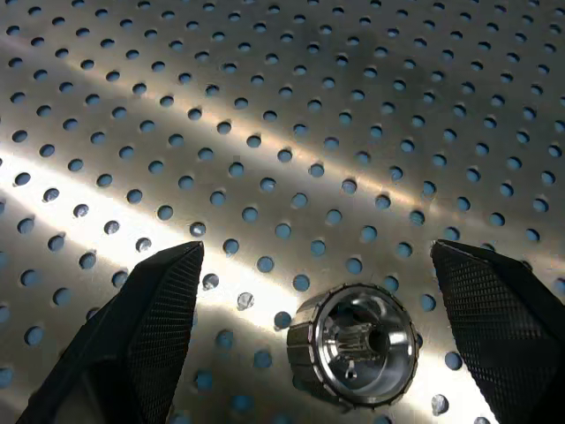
[request] Looking at this photo, what's the depth of the steel tray at pixel (282, 106), in centimeters? Answer in JSON.
[reply] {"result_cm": 18.3}
[request] In terms of distance from the camera, does pixel (290, 120) exceed pixel (341, 338)? Answer in JSON.
[reply] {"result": true}
[request] Which is the more distant of pixel (237, 313) and pixel (21, 44)? Answer in JSON.
[reply] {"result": "pixel (21, 44)"}
[request] How far away from the viewer does pixel (348, 346) sit, in centimeters? Answer in JSON.
[reply] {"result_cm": 11.2}
[request] quick check: pixel (386, 311) or pixel (28, 278) closer to cam? Answer in JSON.
[reply] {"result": "pixel (386, 311)"}
[request] How long would a straight line from the steel tray at pixel (282, 106) to pixel (348, 346) be, in centimeters? Answer in JSON.
[reply] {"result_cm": 12.3}
[request] What's the straight distance from pixel (341, 338) over to pixel (28, 278), in centimeters? Answer in JSON.
[reply] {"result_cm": 12.6}
